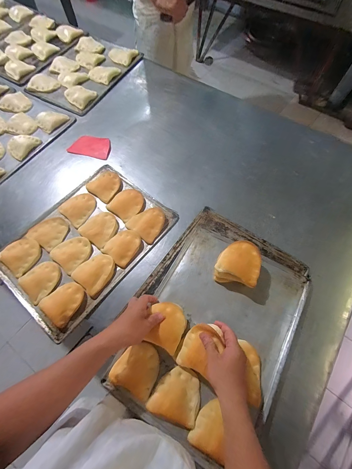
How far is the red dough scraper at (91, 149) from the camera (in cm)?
78.6
